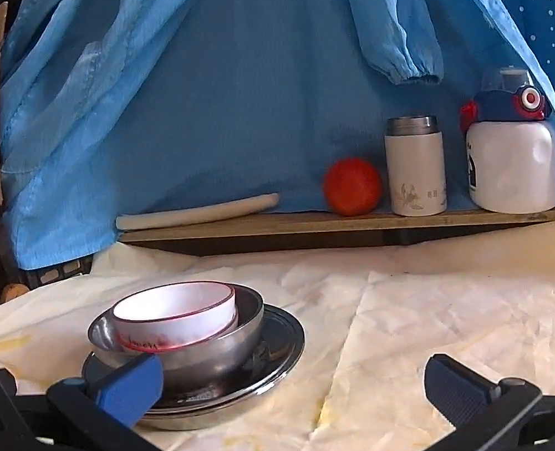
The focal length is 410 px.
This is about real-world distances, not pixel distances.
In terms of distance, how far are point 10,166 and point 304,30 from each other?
39.9 centimetres

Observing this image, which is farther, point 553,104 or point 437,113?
point 437,113

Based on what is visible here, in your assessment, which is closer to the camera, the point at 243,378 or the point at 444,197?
the point at 243,378

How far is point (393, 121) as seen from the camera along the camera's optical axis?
433 millimetres

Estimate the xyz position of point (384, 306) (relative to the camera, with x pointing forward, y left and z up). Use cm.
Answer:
(37.6, -10.2, -7.6)

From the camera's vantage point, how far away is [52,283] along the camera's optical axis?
1.719ft

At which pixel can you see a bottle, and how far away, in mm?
(510, 155), 372 mm

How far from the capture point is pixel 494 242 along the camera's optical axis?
0.42 m

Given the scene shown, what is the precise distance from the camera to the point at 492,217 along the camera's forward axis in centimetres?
41.1

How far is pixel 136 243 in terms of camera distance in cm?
58.6

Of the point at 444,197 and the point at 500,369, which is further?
the point at 444,197

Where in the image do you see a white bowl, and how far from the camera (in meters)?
(178, 317), 0.238 meters

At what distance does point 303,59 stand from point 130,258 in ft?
1.22

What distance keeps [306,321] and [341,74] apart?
295 millimetres

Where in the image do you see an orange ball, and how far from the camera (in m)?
(351, 185), 0.468 m

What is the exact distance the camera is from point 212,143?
571 mm

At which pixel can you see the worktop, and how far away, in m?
[483, 317], 0.318 m

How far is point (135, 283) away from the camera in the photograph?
0.54 metres

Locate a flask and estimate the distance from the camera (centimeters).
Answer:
(415, 166), 42.5 centimeters

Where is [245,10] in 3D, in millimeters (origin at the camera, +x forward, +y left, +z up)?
(529, 47, 307)

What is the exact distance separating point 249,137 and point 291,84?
3.73 inches

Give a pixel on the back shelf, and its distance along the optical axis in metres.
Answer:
(343, 224), 0.473 metres

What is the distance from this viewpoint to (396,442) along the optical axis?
0.622ft
